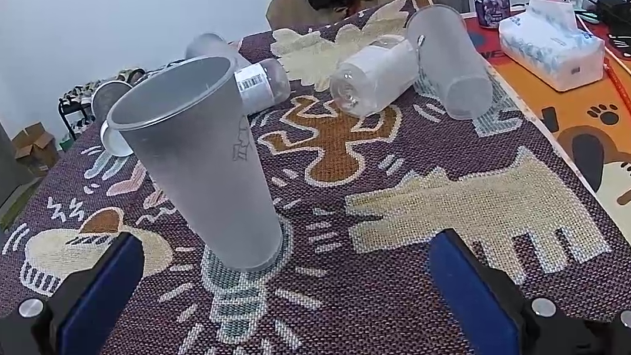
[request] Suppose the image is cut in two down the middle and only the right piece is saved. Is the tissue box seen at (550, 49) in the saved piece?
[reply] yes
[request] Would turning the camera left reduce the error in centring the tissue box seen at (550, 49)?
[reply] no
